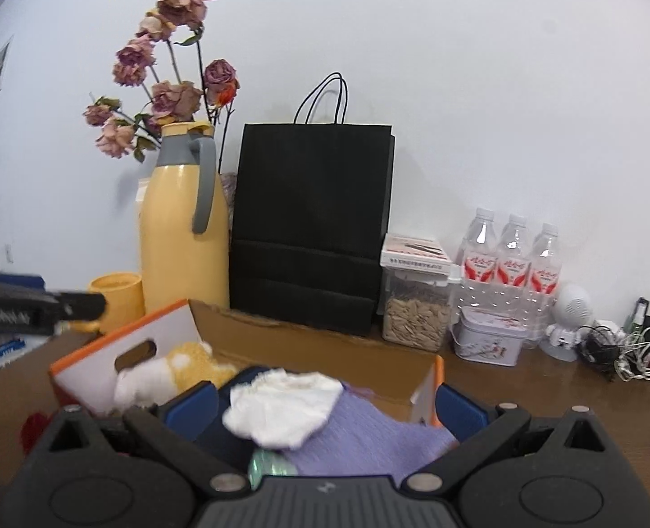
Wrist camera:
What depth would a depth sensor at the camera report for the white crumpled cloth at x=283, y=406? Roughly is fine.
The distance from the camera to the white crumpled cloth at x=283, y=406 is 0.24m.
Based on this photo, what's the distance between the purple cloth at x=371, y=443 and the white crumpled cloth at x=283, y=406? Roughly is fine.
The purple cloth at x=371, y=443 and the white crumpled cloth at x=283, y=406 are 0.07m apart.
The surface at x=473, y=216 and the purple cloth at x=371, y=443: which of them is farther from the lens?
Between the purple cloth at x=371, y=443 and the surface at x=473, y=216, the one that lies farther from the camera is the surface at x=473, y=216.
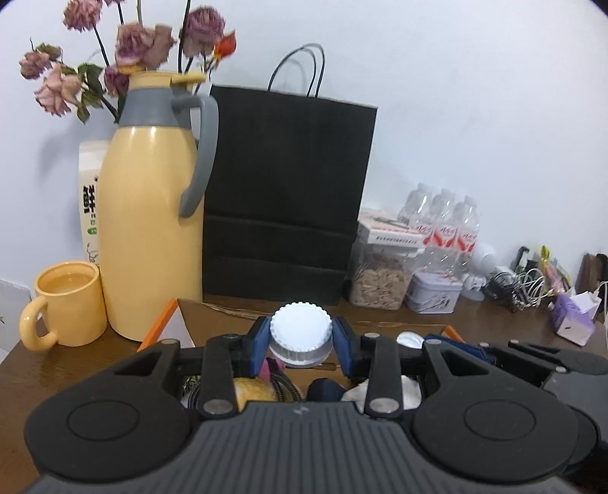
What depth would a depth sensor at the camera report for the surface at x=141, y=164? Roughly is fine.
The distance from the camera to the surface at x=141, y=164 is 0.24m.
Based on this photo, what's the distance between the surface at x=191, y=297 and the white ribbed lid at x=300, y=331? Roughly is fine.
The surface at x=191, y=297 and the white ribbed lid at x=300, y=331 are 0.23m apart.
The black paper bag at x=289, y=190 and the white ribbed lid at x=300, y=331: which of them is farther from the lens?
Between the white ribbed lid at x=300, y=331 and the black paper bag at x=289, y=190, the one that lies farther from the camera is the black paper bag.
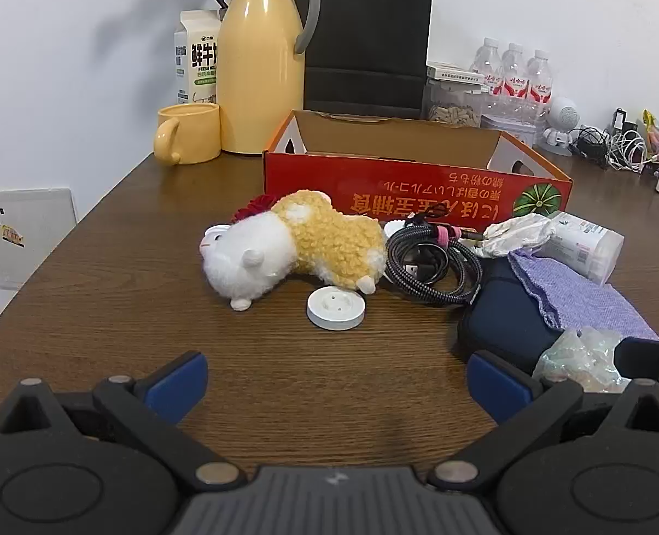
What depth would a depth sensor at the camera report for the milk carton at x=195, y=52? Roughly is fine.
The distance from the camera to the milk carton at x=195, y=52 is 0.58m.
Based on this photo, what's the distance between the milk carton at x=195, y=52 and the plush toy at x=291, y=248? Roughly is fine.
The milk carton at x=195, y=52 and the plush toy at x=291, y=248 are 0.49m apart.
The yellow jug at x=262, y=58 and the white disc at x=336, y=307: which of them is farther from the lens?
Between the white disc at x=336, y=307 and the yellow jug at x=262, y=58, the one that lies farther from the camera is the yellow jug.
